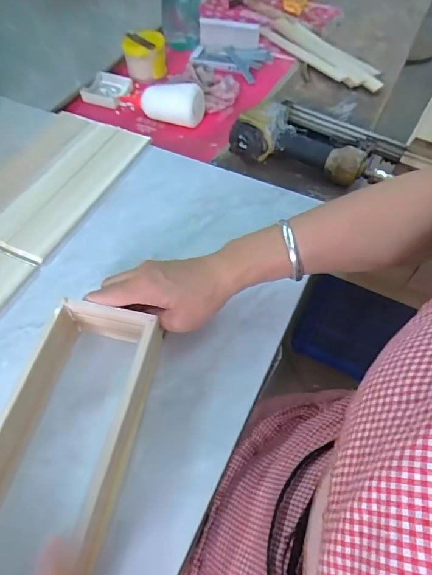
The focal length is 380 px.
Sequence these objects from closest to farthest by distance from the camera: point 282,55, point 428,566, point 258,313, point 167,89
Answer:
point 428,566 → point 258,313 → point 167,89 → point 282,55

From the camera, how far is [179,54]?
83.2 centimetres

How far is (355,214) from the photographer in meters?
0.343

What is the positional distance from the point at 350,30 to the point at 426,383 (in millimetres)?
966

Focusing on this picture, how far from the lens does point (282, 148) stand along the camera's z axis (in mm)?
569

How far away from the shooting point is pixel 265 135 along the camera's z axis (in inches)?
21.88

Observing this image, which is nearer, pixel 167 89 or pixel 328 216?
pixel 328 216

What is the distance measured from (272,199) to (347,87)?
0.344 m

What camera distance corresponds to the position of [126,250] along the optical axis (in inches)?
19.40

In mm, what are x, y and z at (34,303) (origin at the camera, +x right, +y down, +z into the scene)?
(-211, 19, 443)

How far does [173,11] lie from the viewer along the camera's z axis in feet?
2.666

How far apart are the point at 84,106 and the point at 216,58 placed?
288 millimetres

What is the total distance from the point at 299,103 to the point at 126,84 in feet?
1.083

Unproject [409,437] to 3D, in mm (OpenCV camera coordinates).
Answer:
(77, 60, 152)

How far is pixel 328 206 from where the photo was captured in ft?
1.174

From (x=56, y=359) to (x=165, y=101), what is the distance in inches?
17.81

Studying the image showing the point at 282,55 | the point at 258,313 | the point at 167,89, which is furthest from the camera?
the point at 282,55

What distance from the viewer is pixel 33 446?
0.354m

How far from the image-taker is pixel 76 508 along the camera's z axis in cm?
33.1

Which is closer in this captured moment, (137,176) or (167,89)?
(137,176)

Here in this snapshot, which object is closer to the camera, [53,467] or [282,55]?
[53,467]

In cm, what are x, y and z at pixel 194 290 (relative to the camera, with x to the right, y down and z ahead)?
(-2.0, 0.2, 34.9)

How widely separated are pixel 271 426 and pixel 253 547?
0.150m
